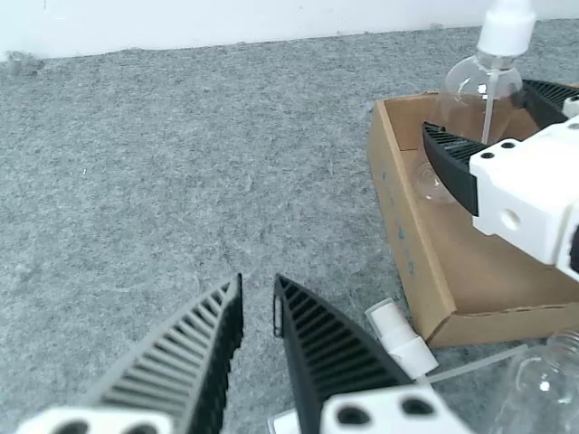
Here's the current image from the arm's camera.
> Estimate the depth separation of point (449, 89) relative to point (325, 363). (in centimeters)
15.6 cm.
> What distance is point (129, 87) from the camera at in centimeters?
39.7 cm.
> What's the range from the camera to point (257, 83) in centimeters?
39.7 cm.
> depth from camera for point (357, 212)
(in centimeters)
29.9 cm.
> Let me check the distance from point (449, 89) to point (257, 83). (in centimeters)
20.4 cm.
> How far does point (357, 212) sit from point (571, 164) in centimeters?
14.8 cm.
